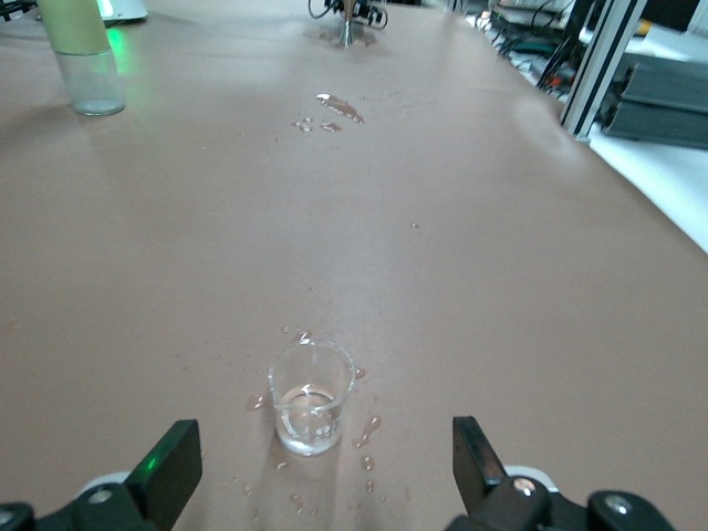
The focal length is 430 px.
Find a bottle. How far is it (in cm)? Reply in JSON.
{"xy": [74, 27], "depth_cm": 55.4}
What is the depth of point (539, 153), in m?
0.669
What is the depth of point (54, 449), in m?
0.260
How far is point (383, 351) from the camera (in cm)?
34.1
